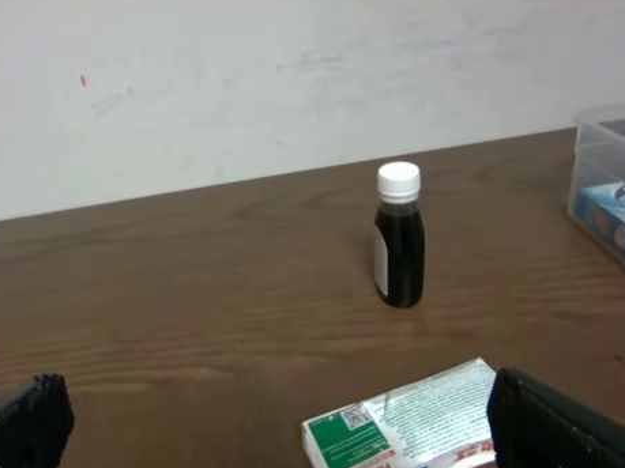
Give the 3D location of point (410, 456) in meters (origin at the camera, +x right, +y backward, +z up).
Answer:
(0.049, -0.227, -0.112)

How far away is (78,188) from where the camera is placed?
1.914ft

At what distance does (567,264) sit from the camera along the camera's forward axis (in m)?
0.396

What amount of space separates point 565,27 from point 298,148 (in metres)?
0.355

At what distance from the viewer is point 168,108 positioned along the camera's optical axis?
1.795 feet

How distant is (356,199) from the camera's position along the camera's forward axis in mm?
533

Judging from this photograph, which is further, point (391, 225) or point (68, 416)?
point (391, 225)

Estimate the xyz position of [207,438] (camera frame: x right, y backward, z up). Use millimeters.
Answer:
(-68, -277, -132)

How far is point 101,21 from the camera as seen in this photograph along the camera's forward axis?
1.597ft

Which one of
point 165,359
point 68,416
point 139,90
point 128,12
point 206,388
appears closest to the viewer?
point 68,416

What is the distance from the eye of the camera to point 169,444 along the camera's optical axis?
275 mm

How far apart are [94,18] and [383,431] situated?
518 millimetres

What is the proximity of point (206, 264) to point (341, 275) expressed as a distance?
0.458ft

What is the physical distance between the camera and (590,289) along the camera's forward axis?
0.367m

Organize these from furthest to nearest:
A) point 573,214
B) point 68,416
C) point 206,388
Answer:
point 573,214
point 206,388
point 68,416

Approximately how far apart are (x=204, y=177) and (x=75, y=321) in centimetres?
27.7

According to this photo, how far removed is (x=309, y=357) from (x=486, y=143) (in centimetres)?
44.3

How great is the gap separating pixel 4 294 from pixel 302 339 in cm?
32.8

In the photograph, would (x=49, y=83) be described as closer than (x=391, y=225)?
No

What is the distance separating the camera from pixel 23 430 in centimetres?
7.4

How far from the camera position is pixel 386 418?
0.246 m

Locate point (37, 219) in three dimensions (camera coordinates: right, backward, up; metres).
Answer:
(-0.384, -0.579, 0.020)

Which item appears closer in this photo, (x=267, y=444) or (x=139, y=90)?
(x=267, y=444)
